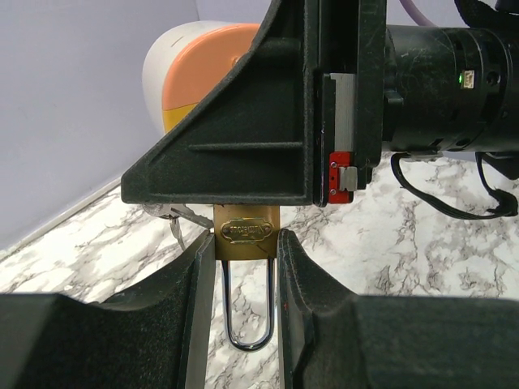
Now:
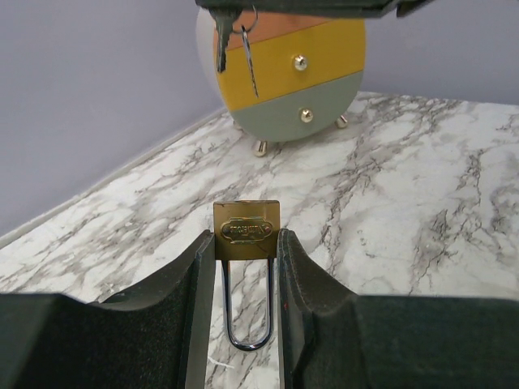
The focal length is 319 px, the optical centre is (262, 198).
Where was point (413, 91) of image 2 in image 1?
hidden
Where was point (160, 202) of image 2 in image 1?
[104, 259]
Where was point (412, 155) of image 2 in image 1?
[356, 206]
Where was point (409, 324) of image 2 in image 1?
on the gripper
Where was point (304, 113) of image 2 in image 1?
hidden
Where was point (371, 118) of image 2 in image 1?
hidden
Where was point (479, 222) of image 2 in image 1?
[417, 278]
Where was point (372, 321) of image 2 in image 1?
on the gripper
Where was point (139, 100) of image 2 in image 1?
[79, 143]
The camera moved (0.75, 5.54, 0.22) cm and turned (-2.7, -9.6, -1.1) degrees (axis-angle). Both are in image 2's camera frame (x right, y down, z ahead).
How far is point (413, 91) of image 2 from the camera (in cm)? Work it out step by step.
In image 1: hidden, so can't triangulate
Depth ≈ 61.6 cm
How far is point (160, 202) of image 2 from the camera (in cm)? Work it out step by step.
In image 1: (104, 259)
Lens distortion: small
Corrected for the turn = (104, 259) rotated by (2.7, 9.6, 1.1) degrees = (166, 238)
Disparity in y = 238 - 202 = 36 px
Pixels from centre = 238 - 198 = 40 px
Depth = (focal length · move down - pixels from centre · move ahead) / disparity = (319 · 5.54 - 40 · 0.22) / 36 = (1767.26 - 8.8) / 36 = 1758.46 / 36 = 48.8 cm
